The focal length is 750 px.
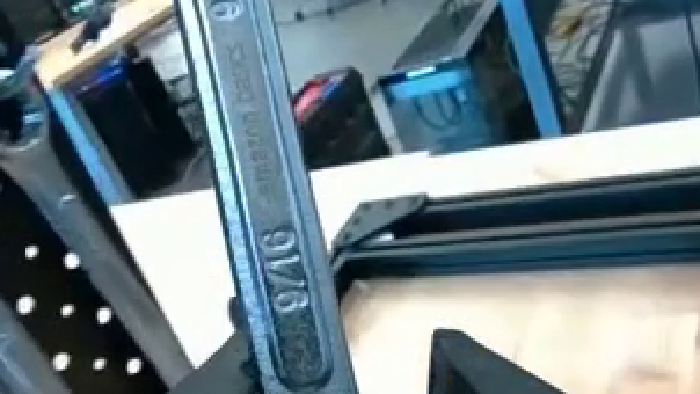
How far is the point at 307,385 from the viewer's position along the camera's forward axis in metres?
0.089

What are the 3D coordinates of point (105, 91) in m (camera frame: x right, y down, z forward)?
(-1.096, -0.470, 3.309)

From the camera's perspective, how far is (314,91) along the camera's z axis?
2.620 metres

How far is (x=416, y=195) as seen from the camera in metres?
0.585

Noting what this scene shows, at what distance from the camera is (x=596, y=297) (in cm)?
43.9

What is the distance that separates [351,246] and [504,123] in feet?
4.890

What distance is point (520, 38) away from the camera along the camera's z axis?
70.64 inches

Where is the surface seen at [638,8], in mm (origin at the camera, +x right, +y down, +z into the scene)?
(1006, -659, 2756)

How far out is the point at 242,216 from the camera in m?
0.089

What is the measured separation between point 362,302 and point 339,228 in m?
0.079

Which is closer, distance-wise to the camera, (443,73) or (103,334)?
(103,334)

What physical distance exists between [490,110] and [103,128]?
2.012 meters

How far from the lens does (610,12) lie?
258.1cm

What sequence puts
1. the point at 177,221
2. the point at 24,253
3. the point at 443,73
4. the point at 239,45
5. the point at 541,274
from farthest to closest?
1. the point at 443,73
2. the point at 177,221
3. the point at 541,274
4. the point at 24,253
5. the point at 239,45

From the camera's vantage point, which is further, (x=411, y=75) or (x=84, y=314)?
(x=411, y=75)

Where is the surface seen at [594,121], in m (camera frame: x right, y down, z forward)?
(0.677, -0.207, 2.167)

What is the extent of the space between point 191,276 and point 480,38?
141.2cm

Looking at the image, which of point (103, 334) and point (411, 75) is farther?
point (411, 75)

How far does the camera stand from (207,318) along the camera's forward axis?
600mm

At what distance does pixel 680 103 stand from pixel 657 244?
1.790 metres

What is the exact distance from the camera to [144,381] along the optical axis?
8.75 inches

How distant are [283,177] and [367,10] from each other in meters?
4.706

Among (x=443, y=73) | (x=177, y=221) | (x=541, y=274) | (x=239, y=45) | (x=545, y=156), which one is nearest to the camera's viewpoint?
(x=239, y=45)
